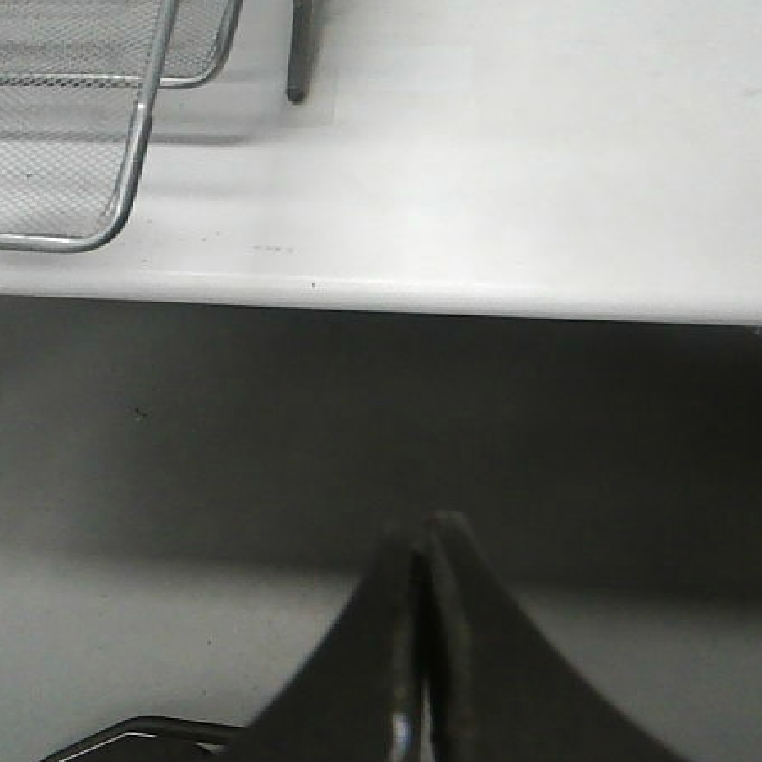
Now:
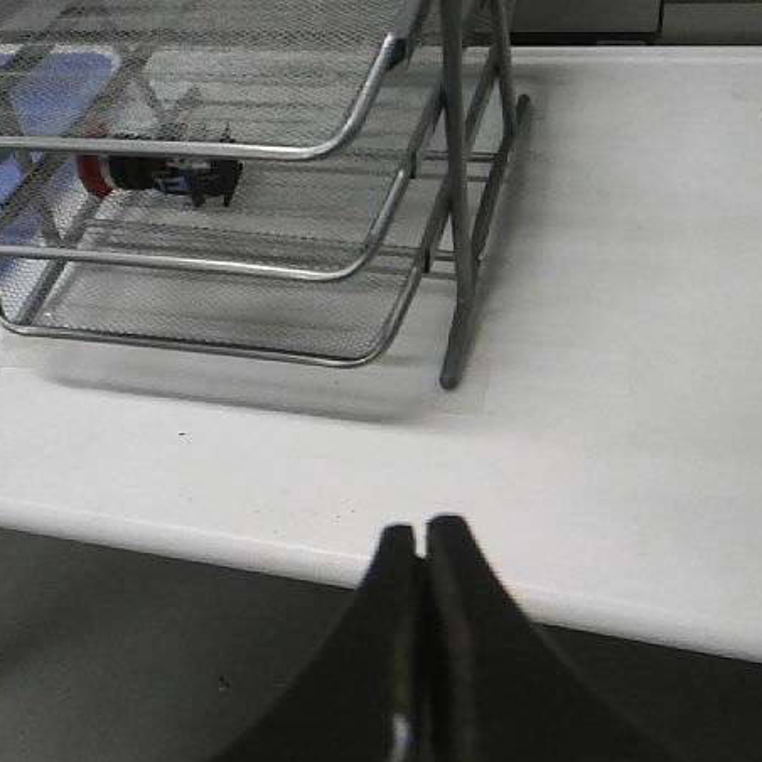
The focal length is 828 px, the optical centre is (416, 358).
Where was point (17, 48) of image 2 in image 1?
out of view
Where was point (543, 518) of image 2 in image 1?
[399, 219]
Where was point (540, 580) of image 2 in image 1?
[393, 274]
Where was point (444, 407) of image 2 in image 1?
[294, 121]
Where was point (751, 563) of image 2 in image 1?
[583, 236]
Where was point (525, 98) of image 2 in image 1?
out of view
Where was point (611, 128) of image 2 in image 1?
out of view
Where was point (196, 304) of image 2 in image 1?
[12, 31]
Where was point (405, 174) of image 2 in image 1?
out of view
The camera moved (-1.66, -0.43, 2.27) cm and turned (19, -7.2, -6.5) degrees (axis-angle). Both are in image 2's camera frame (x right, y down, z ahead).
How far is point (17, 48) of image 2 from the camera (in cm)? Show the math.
Match in image 1: out of view, so can't triangulate
Depth ≈ 44.6 cm
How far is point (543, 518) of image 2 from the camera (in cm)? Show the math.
Match in image 1: (399, 219)
Lens distortion: small
Corrected for the turn = (399, 219) rotated by (-19, 7.2, 6.5) degrees = (504, 501)
Parallax in x = 504 - 543 = -39 px
Pixels from centre = 504 - 416 = 88 px
Depth = (focal length · move right - pixels from centre · move ahead) / parallax = (828 · (-1.66) - 88 · 2.27) / (-39) = (-1374.48 - 199.76) / (-39) = -1574.24 / (-39) = 40.4 cm
